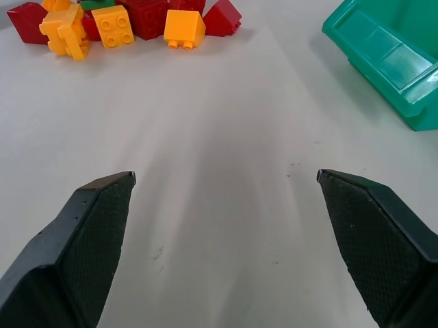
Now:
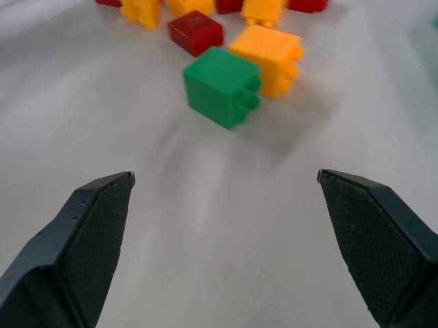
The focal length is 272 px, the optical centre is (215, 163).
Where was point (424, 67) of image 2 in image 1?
[321, 65]
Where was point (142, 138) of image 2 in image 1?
[69, 146]
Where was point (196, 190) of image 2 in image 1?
hidden
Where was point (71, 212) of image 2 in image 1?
on the gripper
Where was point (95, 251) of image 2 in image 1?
on the gripper
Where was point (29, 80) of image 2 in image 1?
out of view
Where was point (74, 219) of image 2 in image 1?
on the gripper
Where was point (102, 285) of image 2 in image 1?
on the gripper
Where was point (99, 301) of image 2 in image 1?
on the gripper
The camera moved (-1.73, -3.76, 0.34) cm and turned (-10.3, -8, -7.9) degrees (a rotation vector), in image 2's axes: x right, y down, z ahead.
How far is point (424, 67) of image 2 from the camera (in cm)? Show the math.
Match in image 1: (321, 65)
Lens distortion: small
With the camera's turn undone = (321, 65) rotated by (10.3, 8, 7.9) degrees = (398, 17)
Parallax in y = 17 − 67 = -50 px
Pixels from centre = 17 − 163 = -146 px
Depth = (focal length × move down − pixels from centre × move ahead) ÷ parallax = (272 × (-3.76) − (-146) × 0.34) ÷ (-50) = (-1022.72 − (-49.64)) ÷ (-50) = -973.08 ÷ (-50) = 19.5 cm
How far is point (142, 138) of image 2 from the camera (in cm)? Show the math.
Match in image 1: (69, 146)
Lens distortion: small
With the camera's turn undone = (69, 146) rotated by (10.3, 8, 7.9) degrees = (118, 81)
Parallax in y = 81 − 138 = -57 px
Pixels from centre = 81 − 163 = -82 px
Depth = (focal length × move down − pixels from centre × move ahead) ÷ parallax = (272 × (-3.76) − (-82) × 0.34) ÷ (-57) = (-1022.72 − (-27.88)) ÷ (-57) = -994.84 ÷ (-57) = 17.5 cm
